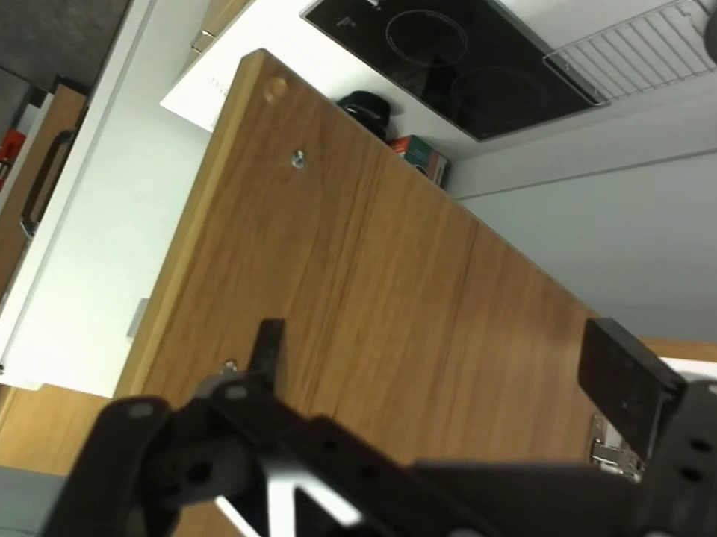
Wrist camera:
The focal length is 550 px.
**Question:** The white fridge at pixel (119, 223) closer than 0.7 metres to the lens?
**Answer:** No.

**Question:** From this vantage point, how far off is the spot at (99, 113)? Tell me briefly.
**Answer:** Depth: 1.61 metres.

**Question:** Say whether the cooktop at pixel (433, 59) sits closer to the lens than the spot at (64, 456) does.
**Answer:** Yes.

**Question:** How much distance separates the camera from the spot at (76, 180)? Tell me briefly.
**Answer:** 1.57 metres from the camera.

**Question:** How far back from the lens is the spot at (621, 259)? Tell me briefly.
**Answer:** The spot at (621, 259) sits about 0.99 metres away.

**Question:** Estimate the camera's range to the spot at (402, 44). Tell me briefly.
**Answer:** Roughly 1.03 metres.

